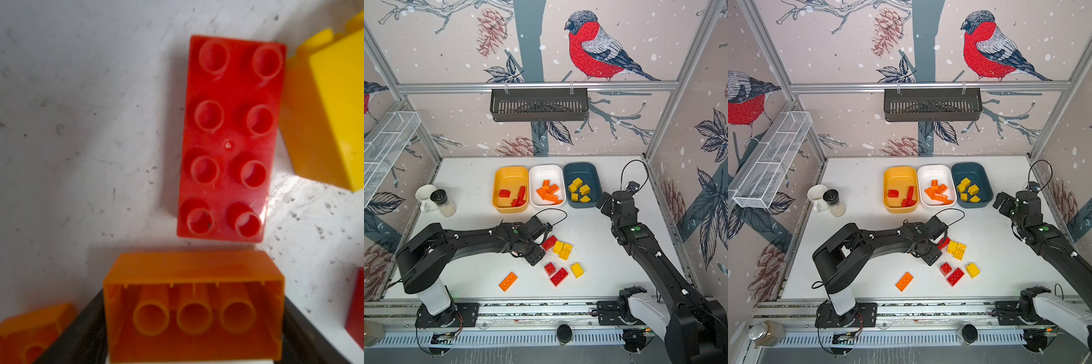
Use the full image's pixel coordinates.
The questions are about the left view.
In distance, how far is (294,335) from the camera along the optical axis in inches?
2.73

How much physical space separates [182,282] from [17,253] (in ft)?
0.260

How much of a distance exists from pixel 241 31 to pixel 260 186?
60 mm

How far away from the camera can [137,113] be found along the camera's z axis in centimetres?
8.6

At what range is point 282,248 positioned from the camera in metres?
0.094

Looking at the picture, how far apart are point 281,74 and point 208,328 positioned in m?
0.089

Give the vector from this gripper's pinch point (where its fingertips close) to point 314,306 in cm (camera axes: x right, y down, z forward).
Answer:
(6.2, 0.8, 0.3)

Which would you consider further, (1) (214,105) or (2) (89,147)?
(2) (89,147)

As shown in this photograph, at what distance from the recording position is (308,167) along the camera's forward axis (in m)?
0.077

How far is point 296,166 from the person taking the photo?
0.085 m

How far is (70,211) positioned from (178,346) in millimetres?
68

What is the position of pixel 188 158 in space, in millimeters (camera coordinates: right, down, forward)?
(2, -8, 70)

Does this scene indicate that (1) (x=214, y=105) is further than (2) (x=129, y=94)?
No

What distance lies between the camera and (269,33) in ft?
0.264

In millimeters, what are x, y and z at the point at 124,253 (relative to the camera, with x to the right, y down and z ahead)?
(-26, 31, 96)

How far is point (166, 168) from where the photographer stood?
8.9cm

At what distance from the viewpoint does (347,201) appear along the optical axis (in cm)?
9.0

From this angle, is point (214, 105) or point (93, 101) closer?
point (214, 105)

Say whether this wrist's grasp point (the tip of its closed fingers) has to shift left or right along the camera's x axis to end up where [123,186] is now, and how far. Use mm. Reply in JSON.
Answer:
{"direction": "left", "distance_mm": 28}

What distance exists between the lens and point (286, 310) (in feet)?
0.250

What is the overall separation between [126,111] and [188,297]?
72mm

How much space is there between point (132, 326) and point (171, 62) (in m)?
0.099

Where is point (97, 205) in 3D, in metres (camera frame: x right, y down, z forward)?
(-0.037, 0.010, 0.092)

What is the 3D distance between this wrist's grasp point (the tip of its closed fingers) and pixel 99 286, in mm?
41
